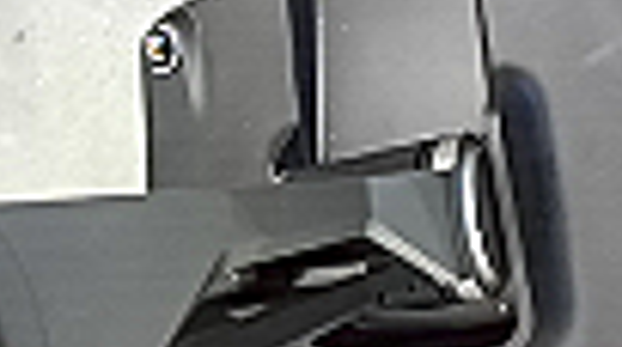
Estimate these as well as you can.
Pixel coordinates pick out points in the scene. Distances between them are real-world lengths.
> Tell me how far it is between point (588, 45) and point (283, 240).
Somewhere around 29.1 cm.
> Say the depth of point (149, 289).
Around 16.8 cm.
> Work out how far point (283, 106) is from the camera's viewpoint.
55.2 cm or so.
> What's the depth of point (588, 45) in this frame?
38.6 cm, roughly.
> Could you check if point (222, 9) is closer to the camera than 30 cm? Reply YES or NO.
NO.
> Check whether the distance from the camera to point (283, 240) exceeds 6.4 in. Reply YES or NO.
YES.
